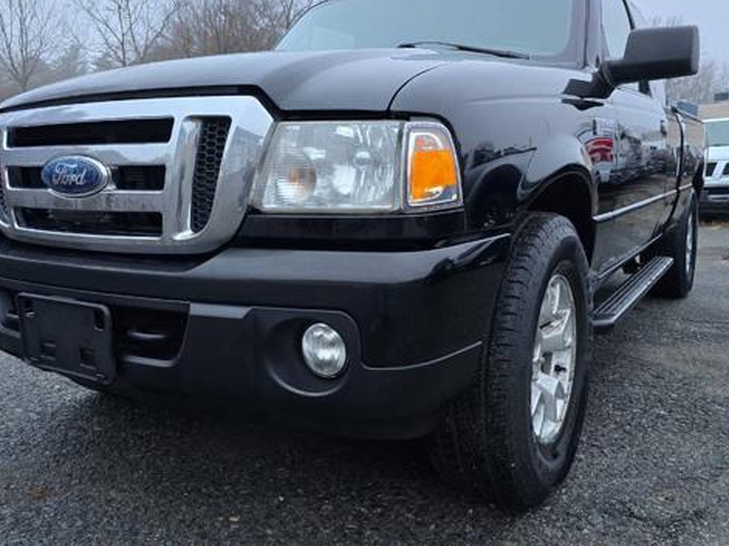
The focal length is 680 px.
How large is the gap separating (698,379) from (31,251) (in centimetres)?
285

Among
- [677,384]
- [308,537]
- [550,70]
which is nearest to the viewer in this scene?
[308,537]

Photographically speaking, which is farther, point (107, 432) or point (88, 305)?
point (107, 432)

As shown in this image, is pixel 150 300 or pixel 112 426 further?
pixel 112 426

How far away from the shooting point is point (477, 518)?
1.93 meters

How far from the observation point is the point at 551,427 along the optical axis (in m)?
2.10

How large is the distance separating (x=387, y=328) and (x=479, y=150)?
1.64ft

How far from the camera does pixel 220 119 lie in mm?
1531

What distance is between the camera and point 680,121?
420 cm

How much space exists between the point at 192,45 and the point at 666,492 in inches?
861

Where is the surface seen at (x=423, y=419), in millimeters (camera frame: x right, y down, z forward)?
(137, 346, 1616)

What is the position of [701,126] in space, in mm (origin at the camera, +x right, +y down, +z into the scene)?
(2503, -1098, 5212)

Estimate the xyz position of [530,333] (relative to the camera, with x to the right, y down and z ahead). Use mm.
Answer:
(417, 152, 1751)

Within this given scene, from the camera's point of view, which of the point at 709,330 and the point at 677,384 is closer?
the point at 677,384

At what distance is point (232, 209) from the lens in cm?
150

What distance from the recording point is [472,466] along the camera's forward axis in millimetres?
1829

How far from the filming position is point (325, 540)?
1.81 m

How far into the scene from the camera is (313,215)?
1.47m

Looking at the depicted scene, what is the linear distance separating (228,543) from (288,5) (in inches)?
959

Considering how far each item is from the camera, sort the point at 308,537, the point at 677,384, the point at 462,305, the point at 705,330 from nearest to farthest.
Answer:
the point at 462,305
the point at 308,537
the point at 677,384
the point at 705,330

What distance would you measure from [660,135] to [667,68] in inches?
44.4

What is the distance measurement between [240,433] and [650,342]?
2468mm

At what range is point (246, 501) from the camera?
198 cm
